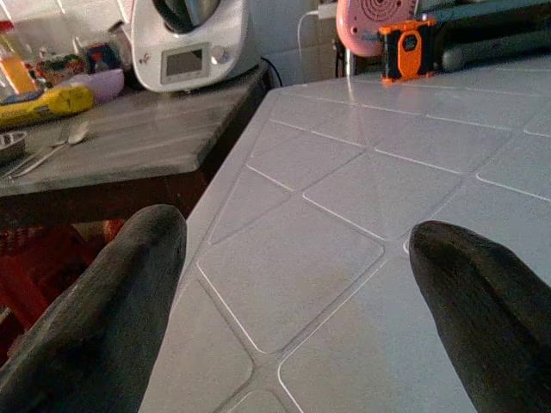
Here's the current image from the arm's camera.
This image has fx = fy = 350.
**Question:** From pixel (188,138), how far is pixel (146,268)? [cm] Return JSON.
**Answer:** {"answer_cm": 44.5}

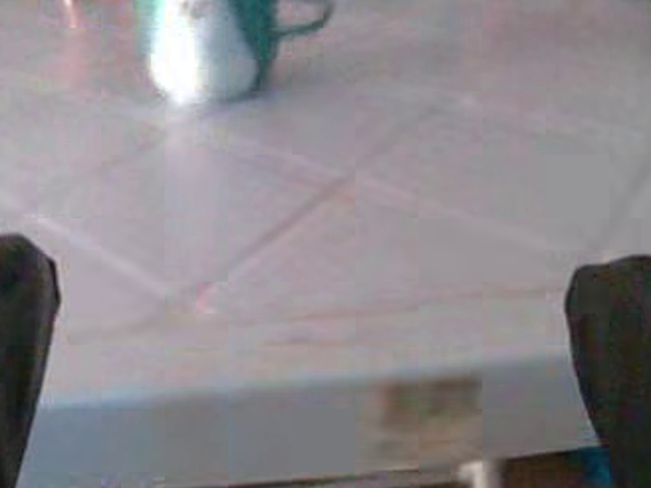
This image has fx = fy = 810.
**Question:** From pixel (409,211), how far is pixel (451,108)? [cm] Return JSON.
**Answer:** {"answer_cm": 11.5}

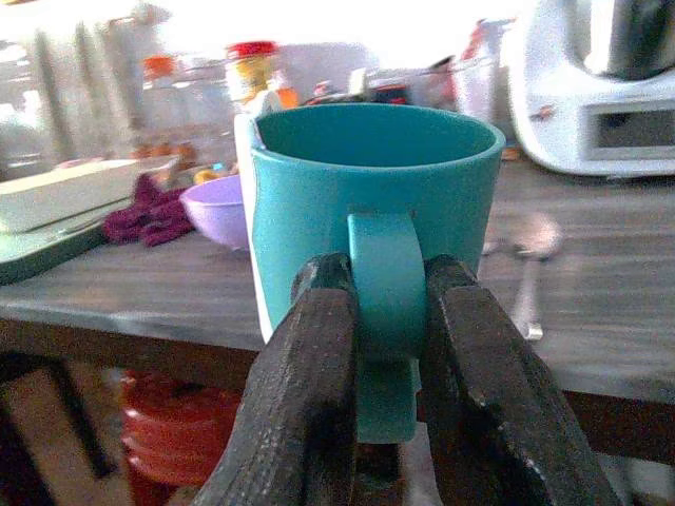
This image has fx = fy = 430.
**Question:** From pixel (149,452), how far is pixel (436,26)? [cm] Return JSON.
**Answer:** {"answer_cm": 80.4}

